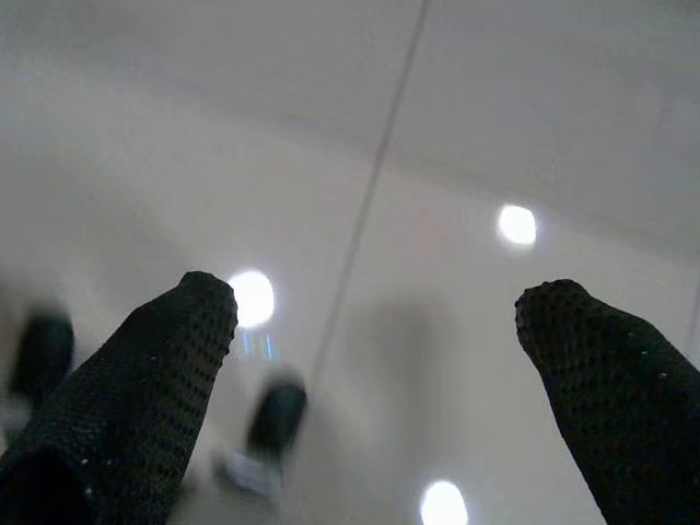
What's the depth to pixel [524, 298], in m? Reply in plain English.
Pixel [524, 298] lies at roughly 0.101m from the camera.
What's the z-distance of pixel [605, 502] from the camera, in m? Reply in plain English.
The estimated depth of pixel [605, 502] from the camera is 0.074m.
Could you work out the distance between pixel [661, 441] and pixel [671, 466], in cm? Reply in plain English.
Measured in 3D, the distance from pixel [661, 441] to pixel [671, 466] is 0.3cm.
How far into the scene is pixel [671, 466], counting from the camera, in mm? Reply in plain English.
The camera is separated from pixel [671, 466] by 60mm.
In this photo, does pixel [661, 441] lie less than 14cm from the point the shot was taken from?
yes
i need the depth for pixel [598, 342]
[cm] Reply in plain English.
Measured from the camera, pixel [598, 342] is 7.6cm away.
